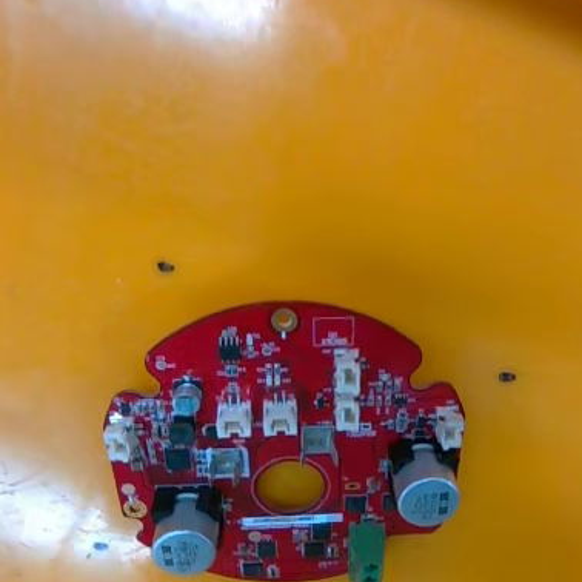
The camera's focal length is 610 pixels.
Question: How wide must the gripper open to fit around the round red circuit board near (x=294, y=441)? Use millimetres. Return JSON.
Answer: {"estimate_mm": 88}

